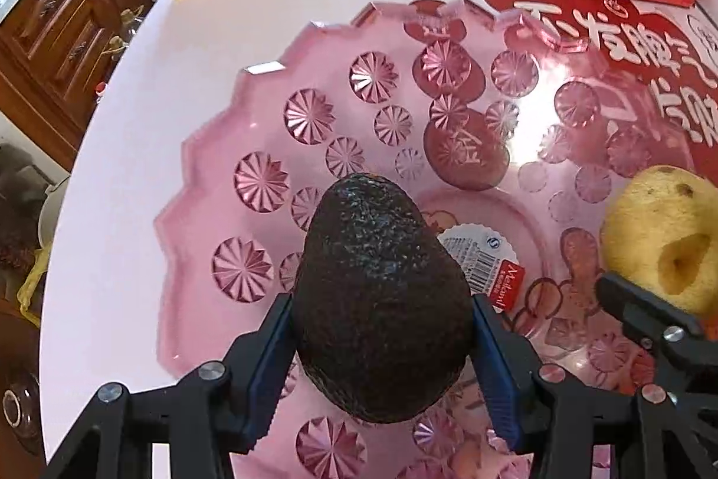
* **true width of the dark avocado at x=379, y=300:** 53 millimetres
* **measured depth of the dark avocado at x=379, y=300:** 90 millimetres
